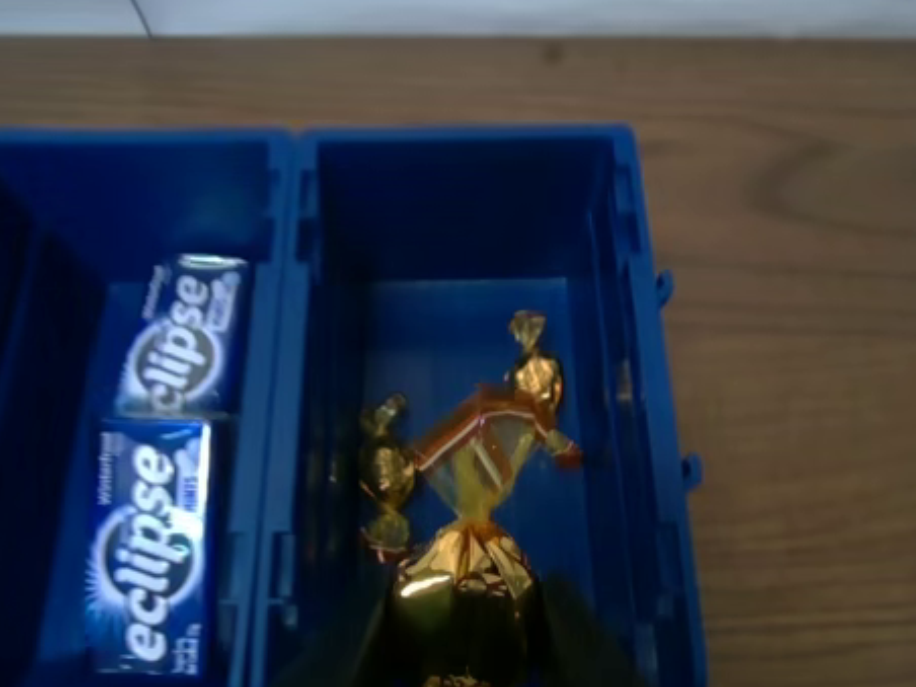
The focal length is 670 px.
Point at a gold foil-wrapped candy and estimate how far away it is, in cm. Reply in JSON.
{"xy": [386, 456], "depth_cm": 22.5}
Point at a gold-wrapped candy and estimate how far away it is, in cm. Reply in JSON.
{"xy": [463, 602], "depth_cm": 8.5}
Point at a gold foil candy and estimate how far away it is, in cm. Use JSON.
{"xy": [533, 375], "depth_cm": 24.1}
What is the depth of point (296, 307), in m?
0.171
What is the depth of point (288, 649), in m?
0.151
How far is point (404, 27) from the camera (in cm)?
31.4
